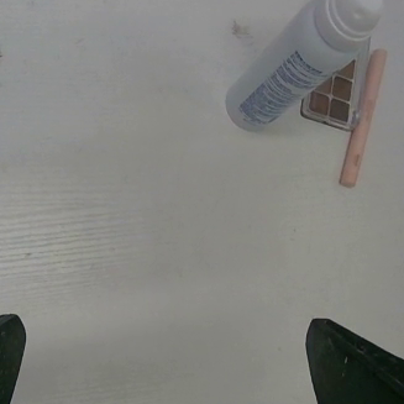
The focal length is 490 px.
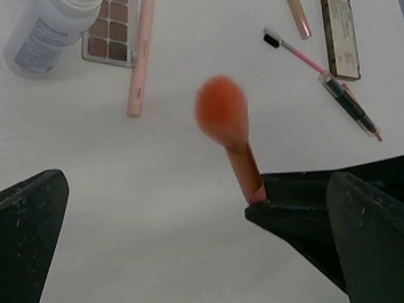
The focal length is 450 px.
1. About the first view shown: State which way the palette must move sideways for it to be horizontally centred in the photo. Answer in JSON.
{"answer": "left"}
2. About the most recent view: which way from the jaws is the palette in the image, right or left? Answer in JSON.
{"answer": "left"}
